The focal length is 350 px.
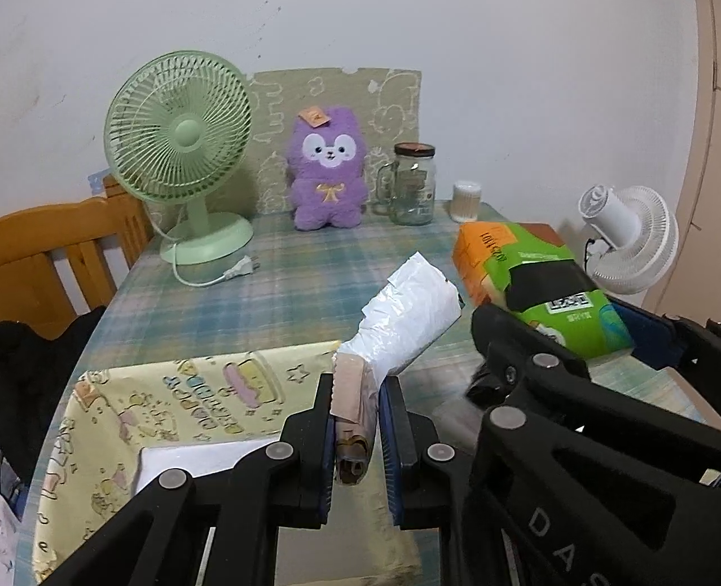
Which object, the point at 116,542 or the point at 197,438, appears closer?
the point at 116,542

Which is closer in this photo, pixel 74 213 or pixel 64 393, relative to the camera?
pixel 64 393

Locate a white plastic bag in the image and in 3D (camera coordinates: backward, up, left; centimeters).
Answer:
(408, 318), at (-12.1, -0.9, -1.7)

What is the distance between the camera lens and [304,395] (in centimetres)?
23.0

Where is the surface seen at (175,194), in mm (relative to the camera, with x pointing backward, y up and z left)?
(-415, 136, 253)

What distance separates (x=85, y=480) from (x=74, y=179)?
0.66 meters

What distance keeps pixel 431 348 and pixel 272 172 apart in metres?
0.46

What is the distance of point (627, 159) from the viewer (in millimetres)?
745

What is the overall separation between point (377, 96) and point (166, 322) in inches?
20.86

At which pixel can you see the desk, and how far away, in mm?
(295, 261), 504 mm

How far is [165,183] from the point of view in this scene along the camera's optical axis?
39.0 centimetres

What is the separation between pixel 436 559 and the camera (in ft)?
0.59

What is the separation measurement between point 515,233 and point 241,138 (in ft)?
1.43

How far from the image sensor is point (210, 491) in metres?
0.06

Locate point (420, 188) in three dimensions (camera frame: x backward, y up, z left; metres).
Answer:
(-0.578, 0.181, -0.104)

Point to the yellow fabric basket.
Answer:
(137,408)

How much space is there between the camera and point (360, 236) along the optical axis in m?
0.57

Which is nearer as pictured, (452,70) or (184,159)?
(184,159)

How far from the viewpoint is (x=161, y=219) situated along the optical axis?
24.15 inches

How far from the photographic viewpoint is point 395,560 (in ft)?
0.37
